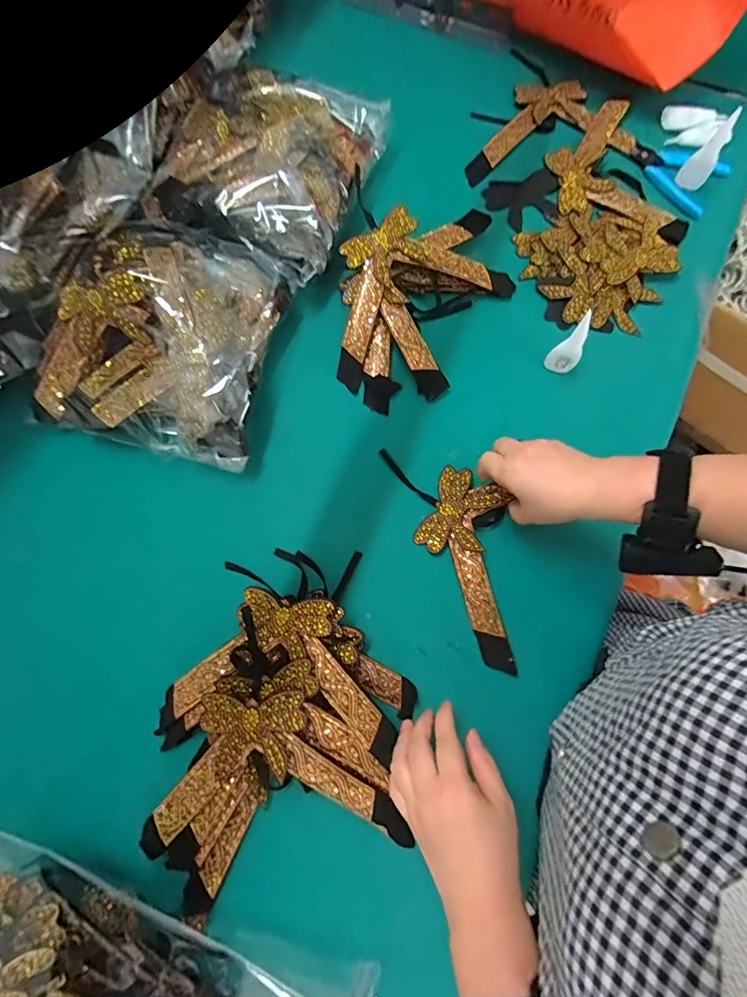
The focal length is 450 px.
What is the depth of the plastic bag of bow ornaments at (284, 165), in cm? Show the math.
Opposite edges: (386, 101), (297, 286)
Physical size parallel to the image plane ≈ 24.2 cm
Size in pixels = √((386 - 297)² + (286 - 101)²) = 205 px
Distance = focal length · physical size / size in pixels = 450 · 24.2 / 205 = 53.1 cm
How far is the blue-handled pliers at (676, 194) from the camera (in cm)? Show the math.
Opposite edges: (631, 157), (701, 205)
Physical size parallel to the image plane ≈ 10.8 cm
Size in pixels = √((701 - 631)² + (205 - 157)²) = 85 px
Distance = focal length · physical size / size in pixels = 450 · 10.8 / 85 = 57.2 cm
